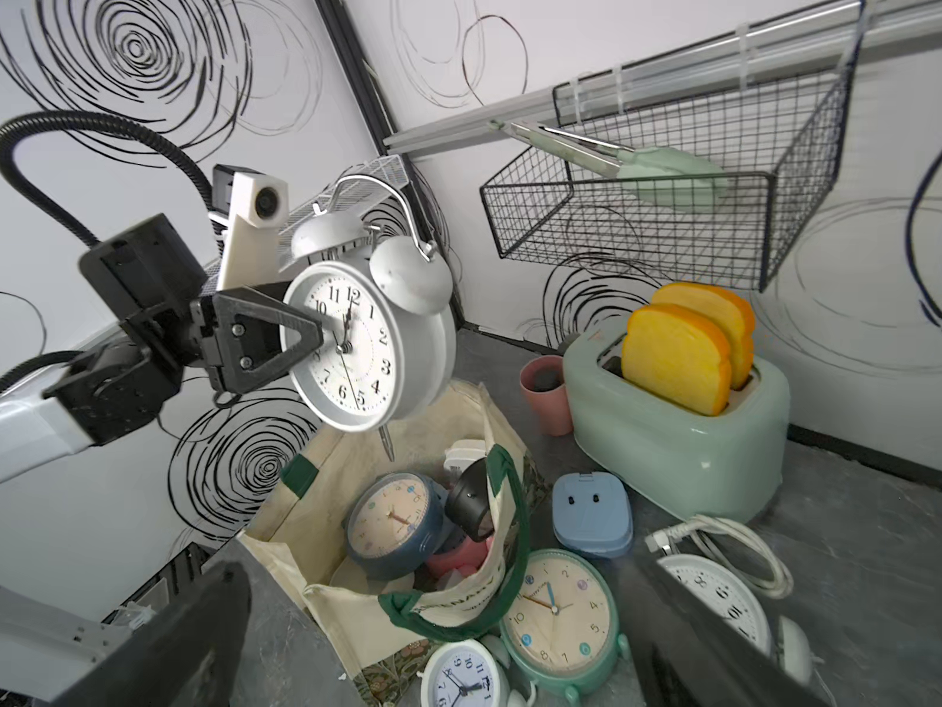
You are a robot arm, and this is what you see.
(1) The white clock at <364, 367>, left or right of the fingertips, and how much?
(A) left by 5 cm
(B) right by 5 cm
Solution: A
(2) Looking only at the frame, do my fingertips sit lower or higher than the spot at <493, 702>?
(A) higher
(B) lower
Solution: A
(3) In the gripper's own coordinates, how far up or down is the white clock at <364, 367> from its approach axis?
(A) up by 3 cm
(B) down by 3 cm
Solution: B
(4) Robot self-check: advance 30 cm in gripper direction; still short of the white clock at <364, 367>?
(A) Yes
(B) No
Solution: B
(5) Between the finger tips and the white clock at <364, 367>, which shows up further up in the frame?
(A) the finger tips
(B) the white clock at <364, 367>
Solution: B
